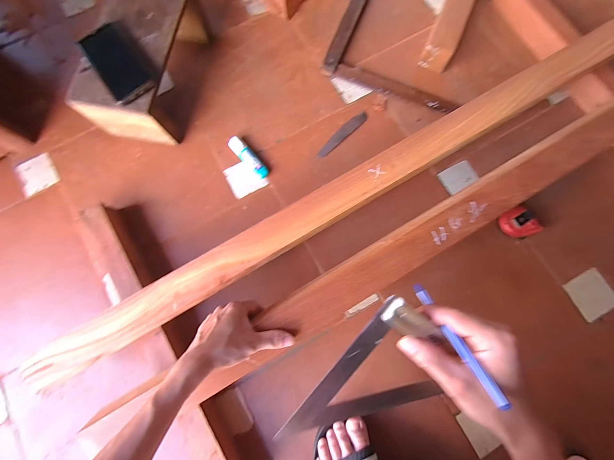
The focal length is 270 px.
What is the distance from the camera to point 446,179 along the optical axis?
547 millimetres

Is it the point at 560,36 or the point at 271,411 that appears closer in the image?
the point at 271,411

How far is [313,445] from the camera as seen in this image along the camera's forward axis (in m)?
0.449

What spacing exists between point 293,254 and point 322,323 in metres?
0.156

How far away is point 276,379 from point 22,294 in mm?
516

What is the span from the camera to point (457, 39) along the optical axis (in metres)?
0.539

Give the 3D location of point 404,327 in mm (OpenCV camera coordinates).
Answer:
(98, 97, 268)

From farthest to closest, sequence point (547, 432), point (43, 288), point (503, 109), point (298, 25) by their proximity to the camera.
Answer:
point (298, 25) > point (43, 288) > point (503, 109) > point (547, 432)

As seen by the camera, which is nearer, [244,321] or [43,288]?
[244,321]

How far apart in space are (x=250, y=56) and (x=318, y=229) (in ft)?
1.470

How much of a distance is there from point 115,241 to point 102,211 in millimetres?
66

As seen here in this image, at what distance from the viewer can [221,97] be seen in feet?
1.939

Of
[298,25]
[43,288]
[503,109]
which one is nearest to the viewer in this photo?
[503,109]

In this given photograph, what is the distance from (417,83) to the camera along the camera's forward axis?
602 millimetres

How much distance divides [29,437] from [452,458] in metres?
0.723

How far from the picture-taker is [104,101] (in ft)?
1.507

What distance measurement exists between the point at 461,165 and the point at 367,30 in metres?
0.382

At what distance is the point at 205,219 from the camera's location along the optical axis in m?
0.536

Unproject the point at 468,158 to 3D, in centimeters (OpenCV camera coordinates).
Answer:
(32.9, -14.5, 54.7)

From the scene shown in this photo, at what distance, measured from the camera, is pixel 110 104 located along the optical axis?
1.504ft

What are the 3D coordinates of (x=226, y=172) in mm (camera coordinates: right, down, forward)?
(-167, -118, 556)

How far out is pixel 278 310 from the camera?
1.306ft

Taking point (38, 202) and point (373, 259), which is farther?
point (38, 202)
